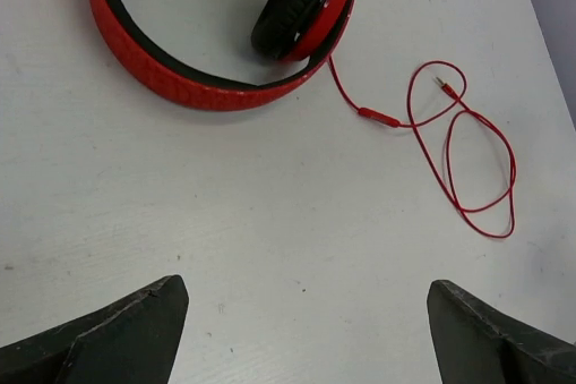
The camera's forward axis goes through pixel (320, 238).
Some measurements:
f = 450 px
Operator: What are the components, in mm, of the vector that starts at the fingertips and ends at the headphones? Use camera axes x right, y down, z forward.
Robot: (-8, -171, 166)
